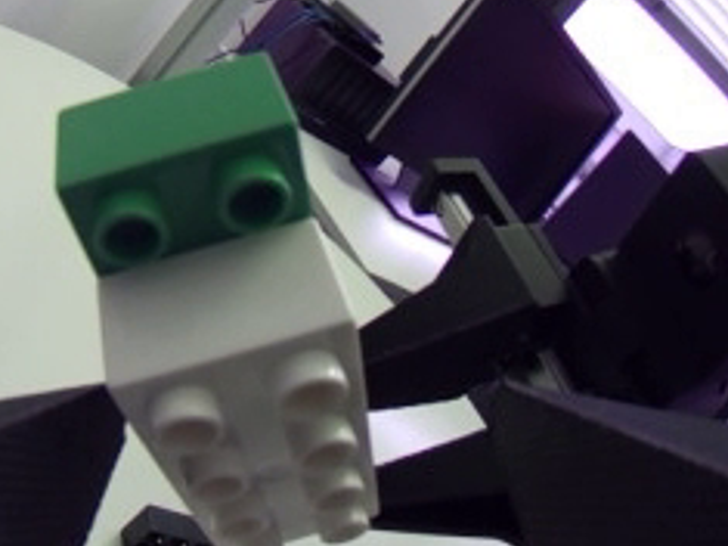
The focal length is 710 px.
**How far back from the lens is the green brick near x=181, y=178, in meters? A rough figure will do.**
I'd estimate 0.08 meters.

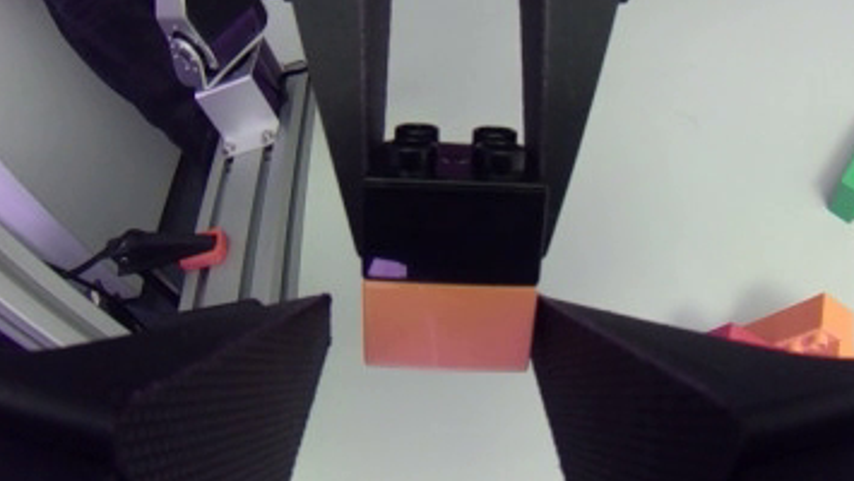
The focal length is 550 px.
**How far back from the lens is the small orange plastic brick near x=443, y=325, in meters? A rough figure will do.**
I'd estimate 0.10 meters.

